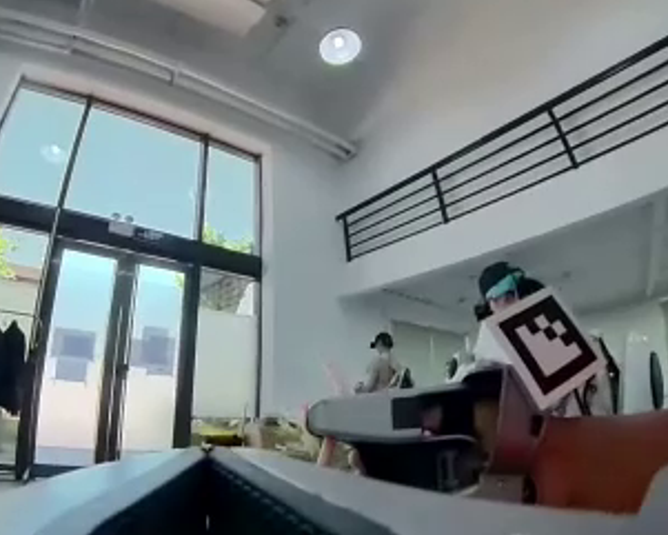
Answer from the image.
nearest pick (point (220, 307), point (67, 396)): point (67, 396)
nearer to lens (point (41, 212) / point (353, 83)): point (41, 212)
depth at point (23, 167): 8.1 ft
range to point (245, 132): 14.9 ft
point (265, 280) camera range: 14.0 ft
